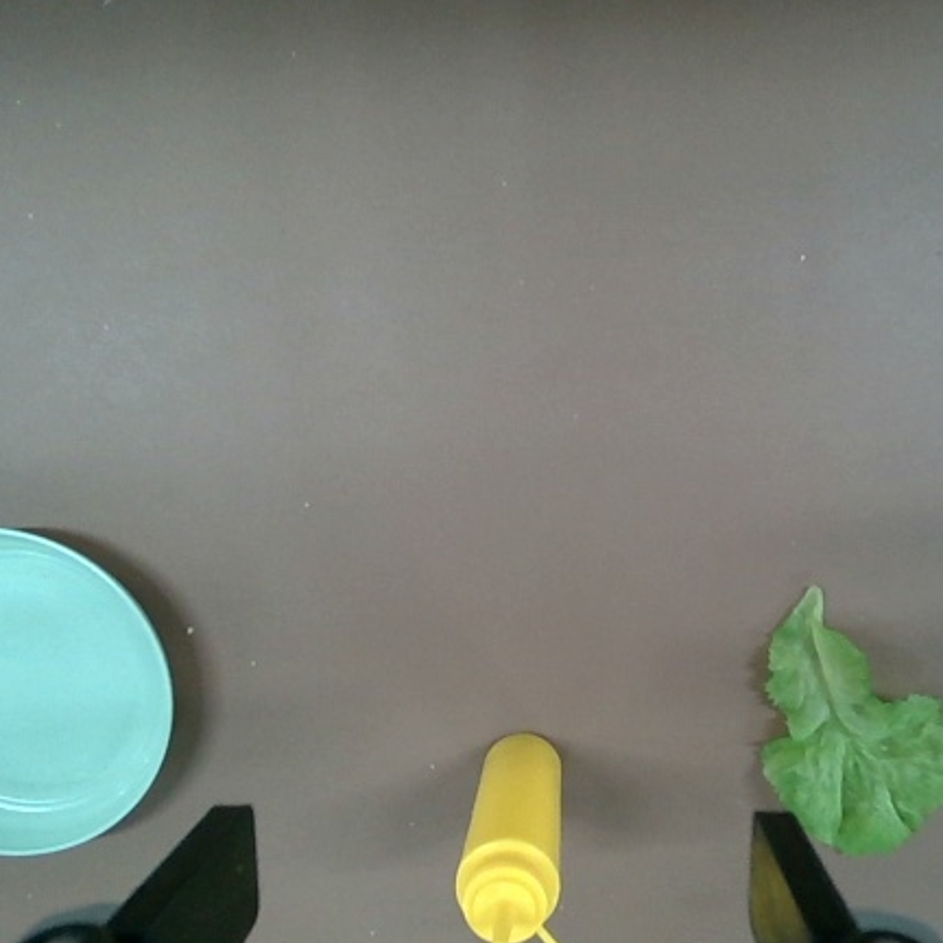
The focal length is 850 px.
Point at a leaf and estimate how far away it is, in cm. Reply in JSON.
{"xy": [863, 765], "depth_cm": 50.8}
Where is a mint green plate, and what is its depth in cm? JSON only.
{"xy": [16, 671], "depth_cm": 50.5}
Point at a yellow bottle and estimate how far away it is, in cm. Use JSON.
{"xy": [509, 867], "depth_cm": 37.2}
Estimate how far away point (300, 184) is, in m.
0.467
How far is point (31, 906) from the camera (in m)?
0.534
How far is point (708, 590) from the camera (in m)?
0.501
